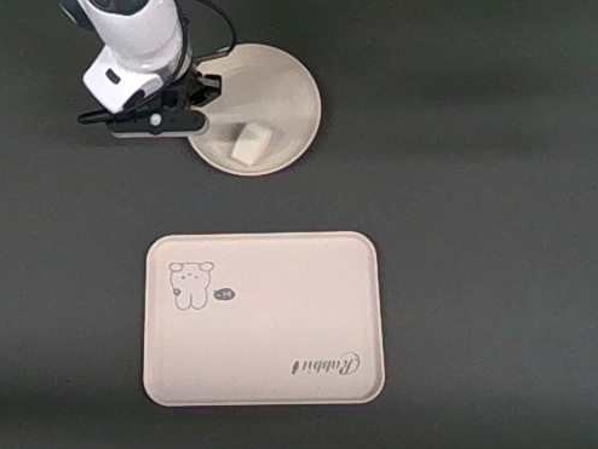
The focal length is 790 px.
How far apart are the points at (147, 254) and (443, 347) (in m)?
0.403
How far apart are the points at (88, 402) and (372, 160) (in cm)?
49.5
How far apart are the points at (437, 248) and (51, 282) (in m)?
0.517
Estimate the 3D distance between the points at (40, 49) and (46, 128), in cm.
12.8
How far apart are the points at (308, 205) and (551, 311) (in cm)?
33.9
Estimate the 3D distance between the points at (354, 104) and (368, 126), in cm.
3.9
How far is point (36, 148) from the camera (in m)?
1.126
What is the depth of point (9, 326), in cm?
103.7
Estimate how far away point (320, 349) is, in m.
1.011
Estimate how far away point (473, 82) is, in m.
1.131
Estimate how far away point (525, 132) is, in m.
1.100
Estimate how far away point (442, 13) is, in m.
1.171
